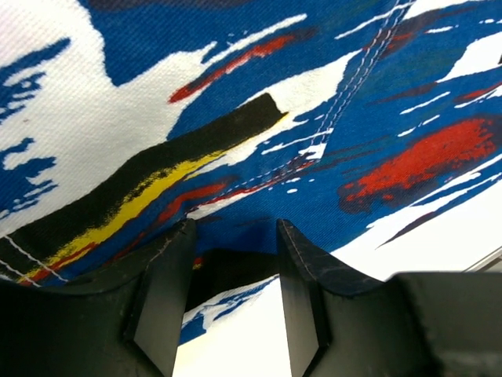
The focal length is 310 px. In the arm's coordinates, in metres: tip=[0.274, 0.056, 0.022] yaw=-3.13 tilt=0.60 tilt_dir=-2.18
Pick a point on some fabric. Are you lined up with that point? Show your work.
Fabric: at (329, 94)
Going straight down, the gripper lands at: (231, 223)
Error right in the picture ≈ 0.036 m
Error up in the picture ≈ 0.062 m
Picture right, in the arm's axes = (cos(yaw), sin(yaw)) = (cos(-3.13), sin(-3.13)) = (-1.000, -0.012)
Picture up, in the arm's axes = (-sin(yaw), cos(yaw)) = (0.012, -1.000)
Move = error right × picture right + error up × picture up = 0.036 × (-1.000, -0.012) + 0.062 × (0.012, -1.000) = (-0.035, -0.062) m
Target = tip + move = (0.274, 0.056) + (-0.035, -0.062) = (0.239, -0.006) m
Distance to move = √((-0.035)² + (-0.062)²) = 0.071 m
Lined up (within 0.02 m)? 0.071 ≥ 0.02, so no
